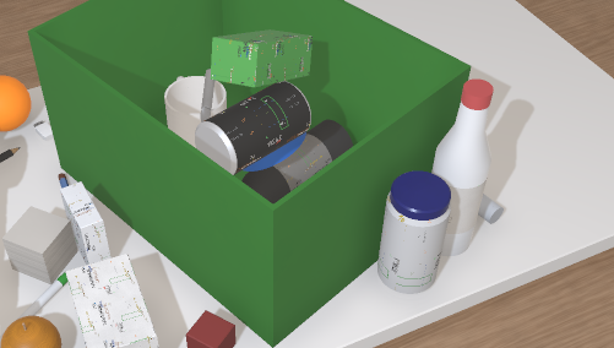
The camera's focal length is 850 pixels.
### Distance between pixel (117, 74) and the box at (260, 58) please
277 mm.

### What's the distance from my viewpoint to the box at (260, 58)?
902 mm.

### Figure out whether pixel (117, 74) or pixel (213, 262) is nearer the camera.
Pixel (213, 262).

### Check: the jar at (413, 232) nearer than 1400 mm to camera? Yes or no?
Yes.

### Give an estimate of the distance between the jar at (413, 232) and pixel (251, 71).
241 mm.

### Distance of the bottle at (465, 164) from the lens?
924 mm.

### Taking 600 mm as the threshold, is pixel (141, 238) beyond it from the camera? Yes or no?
Yes.

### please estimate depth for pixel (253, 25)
1157 mm.

